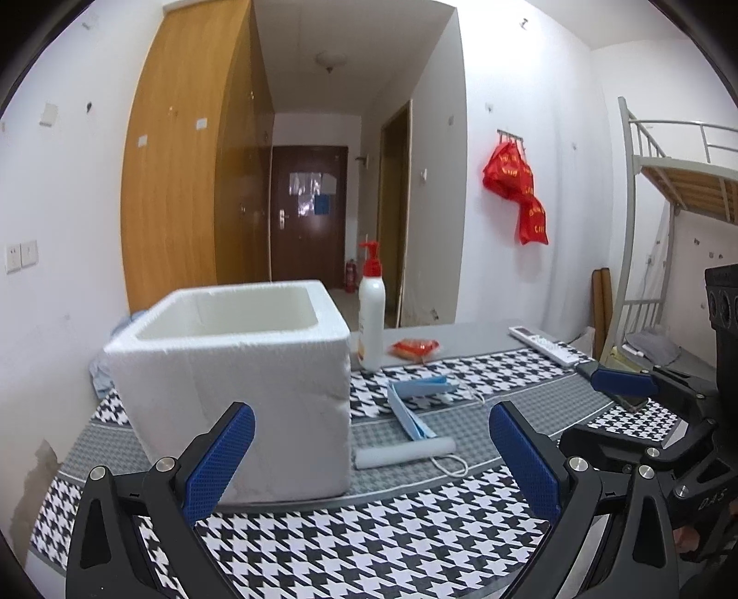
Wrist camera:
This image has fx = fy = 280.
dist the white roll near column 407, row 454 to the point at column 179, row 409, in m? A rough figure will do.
Approx. 0.22 m.
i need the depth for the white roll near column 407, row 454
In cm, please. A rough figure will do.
Approx. 27 cm.
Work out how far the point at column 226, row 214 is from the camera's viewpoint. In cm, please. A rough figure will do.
Approx. 138 cm.
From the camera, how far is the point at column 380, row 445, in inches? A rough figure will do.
Approx. 12 in.
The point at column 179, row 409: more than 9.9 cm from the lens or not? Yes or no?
Yes.
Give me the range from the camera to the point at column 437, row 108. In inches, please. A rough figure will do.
Approx. 56 in.
